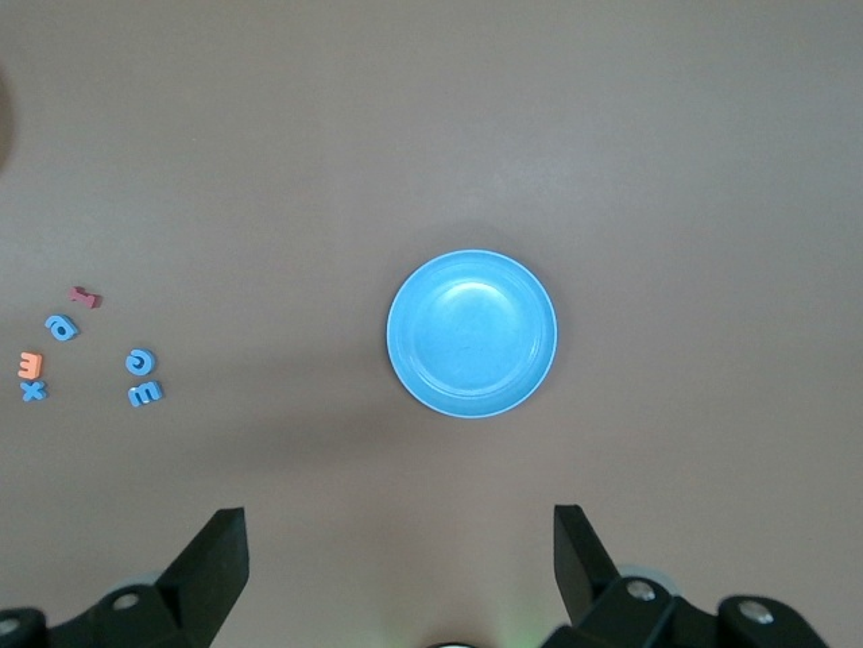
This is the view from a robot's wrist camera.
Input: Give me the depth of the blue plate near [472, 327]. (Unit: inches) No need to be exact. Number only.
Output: 25
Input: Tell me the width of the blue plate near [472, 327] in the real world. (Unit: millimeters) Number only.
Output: 196
